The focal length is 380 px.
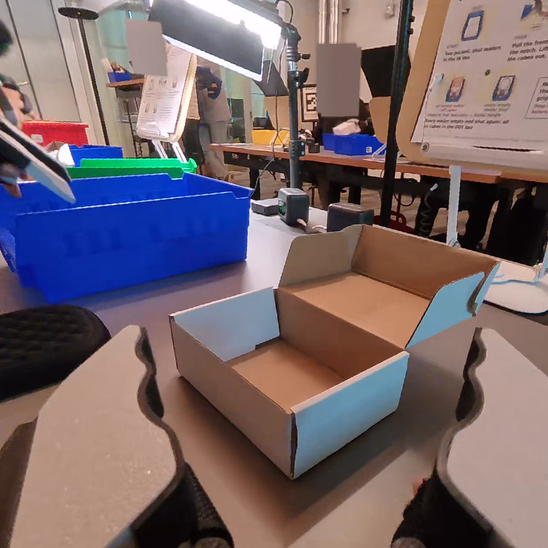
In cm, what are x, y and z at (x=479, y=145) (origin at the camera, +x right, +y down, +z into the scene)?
(25.7, -15.2, 48.4)

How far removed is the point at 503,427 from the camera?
0.239ft

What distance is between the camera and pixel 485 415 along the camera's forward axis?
0.077 m

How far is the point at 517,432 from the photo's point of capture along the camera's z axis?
0.071 meters

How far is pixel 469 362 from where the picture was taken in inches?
4.14

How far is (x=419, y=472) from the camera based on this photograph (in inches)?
8.45

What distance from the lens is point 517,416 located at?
2.98 inches

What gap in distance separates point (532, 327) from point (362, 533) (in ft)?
1.070

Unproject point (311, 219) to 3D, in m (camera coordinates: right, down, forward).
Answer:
(0.089, -0.106, 0.868)

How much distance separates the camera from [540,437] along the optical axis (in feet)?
0.229

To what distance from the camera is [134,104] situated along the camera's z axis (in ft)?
17.554

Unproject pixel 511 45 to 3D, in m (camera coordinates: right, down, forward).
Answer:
(0.276, -0.252, 0.467)

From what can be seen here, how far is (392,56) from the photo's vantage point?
6.226 ft
